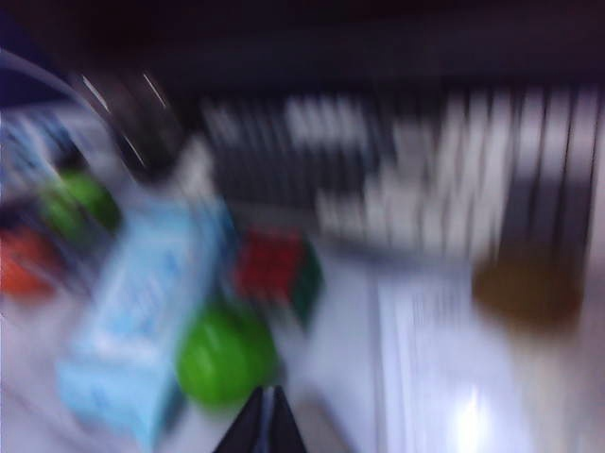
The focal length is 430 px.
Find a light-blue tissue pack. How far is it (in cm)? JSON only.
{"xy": [116, 377], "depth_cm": 38.0}
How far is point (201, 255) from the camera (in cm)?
43.3
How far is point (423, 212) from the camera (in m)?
0.384
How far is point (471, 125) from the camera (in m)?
0.401
